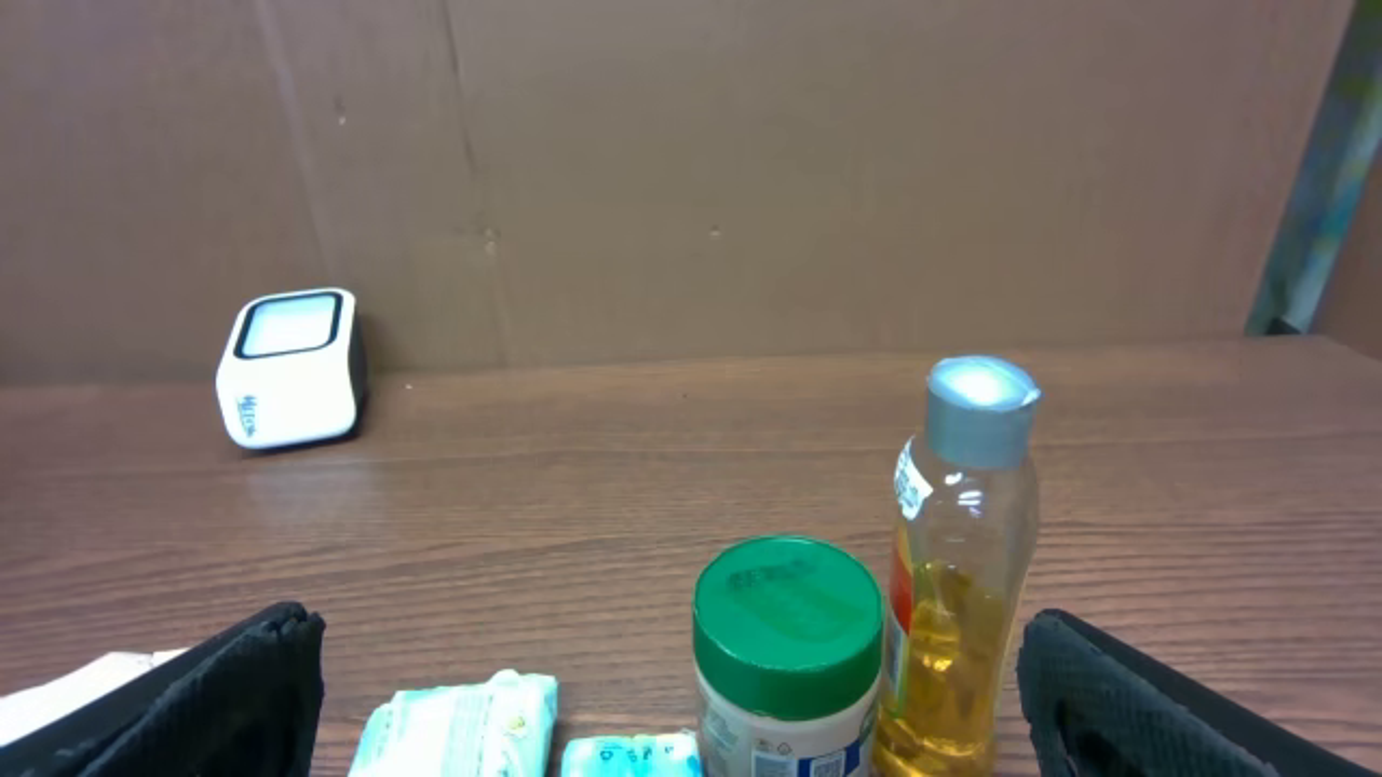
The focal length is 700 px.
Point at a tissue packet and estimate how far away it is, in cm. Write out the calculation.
Position in the image: (467, 730)
Endpoints: (368, 723), (553, 723)
Span in pixels = 553 − 368 = 185 px
Physical span ≈ 7.0 cm
Distance from the camera = focal length × physical span / span in pixels = 700 × 7.0 / 185 = 26.5 cm
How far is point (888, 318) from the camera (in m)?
0.62
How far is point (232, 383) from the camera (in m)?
0.50
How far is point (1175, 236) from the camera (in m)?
0.58
